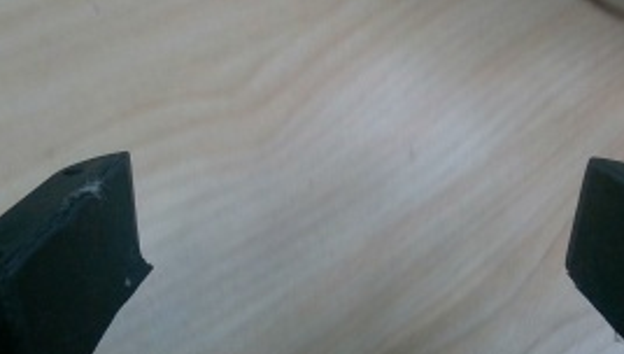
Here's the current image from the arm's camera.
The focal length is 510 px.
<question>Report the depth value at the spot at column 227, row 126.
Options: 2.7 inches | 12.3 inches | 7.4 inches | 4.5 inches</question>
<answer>7.4 inches</answer>
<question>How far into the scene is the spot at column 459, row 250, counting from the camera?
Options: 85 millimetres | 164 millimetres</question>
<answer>164 millimetres</answer>
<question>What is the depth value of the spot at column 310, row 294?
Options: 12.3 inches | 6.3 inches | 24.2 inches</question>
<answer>6.3 inches</answer>
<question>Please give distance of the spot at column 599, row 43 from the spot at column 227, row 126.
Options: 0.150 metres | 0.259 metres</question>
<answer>0.150 metres</answer>
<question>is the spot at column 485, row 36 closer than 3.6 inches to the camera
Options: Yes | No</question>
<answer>No</answer>
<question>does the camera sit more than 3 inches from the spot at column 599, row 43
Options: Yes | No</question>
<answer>Yes</answer>
